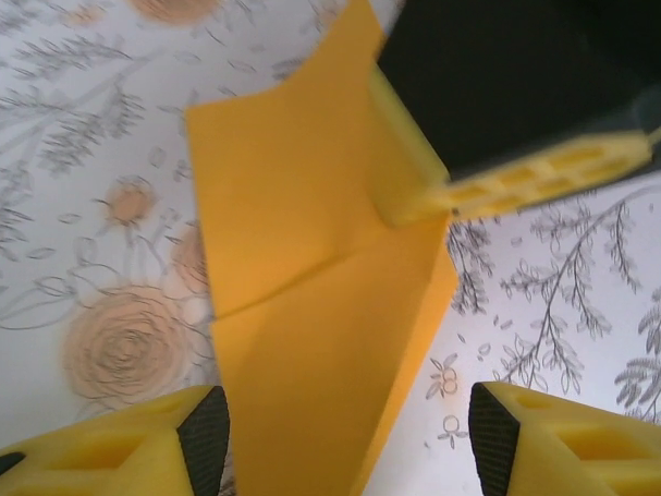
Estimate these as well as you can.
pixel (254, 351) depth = 144 millimeters
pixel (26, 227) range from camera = 155 millimeters
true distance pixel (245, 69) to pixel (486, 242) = 134 millimeters
